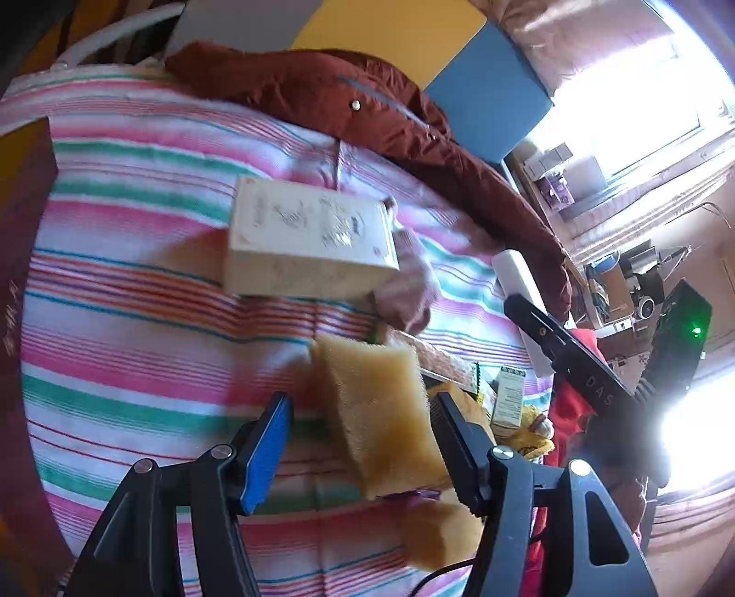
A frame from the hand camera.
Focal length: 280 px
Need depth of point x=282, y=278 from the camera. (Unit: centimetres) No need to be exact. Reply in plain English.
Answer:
The distance between the camera and point x=282, y=278 comes out to 15 centimetres.
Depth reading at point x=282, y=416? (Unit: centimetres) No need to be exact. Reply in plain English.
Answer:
Point x=282, y=416 is at a depth of 11 centimetres.
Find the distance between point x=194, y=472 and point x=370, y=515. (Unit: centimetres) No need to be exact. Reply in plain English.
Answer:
The distance separating point x=194, y=472 and point x=370, y=515 is roughly 14 centimetres.
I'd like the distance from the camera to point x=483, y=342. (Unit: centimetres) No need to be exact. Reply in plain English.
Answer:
Point x=483, y=342 has a depth from the camera of 30 centimetres.
